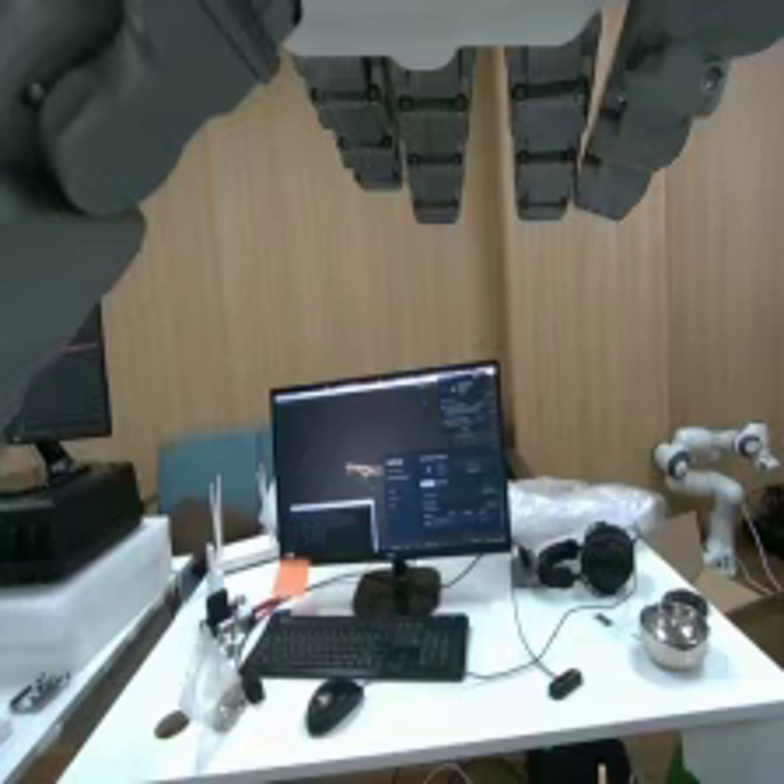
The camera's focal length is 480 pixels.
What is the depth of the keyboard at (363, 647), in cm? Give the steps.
True size ≈ 44.5 cm
Edge pixels: (253, 647), (467, 647)
Apparent size = 467 − 253 = 214 px
Distance from the camera = focal length × true size / apparent size = 480 × 44.5 / 214 = 99.8 cm
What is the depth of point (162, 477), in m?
2.455
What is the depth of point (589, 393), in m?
2.572
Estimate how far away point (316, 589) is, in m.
1.211
